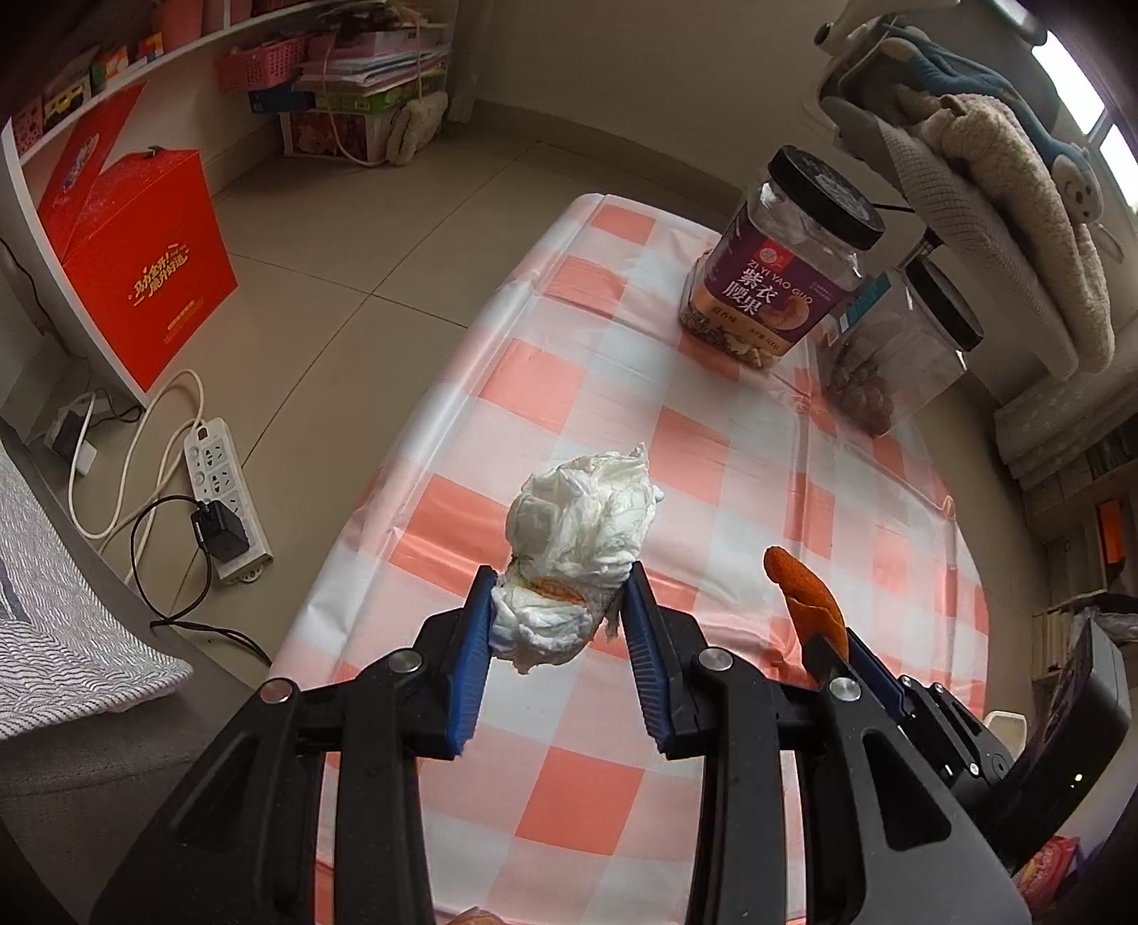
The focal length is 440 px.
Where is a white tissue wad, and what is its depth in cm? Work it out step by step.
Position in the image: (578, 521)
Edge pixels: (506, 531), (628, 575)
Span in the image = sqrt((628 - 506)^2 + (575 - 531)^2) = 130 px
Physical span: about 3.3 cm
Depth = focal length * physical span / span in the image = 440 * 3.3 / 130 = 11.2 cm
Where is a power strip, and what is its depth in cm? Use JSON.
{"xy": [211, 454], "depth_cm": 41.9}
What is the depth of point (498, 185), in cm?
81.4
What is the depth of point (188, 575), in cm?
38.2
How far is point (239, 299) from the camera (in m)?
0.551
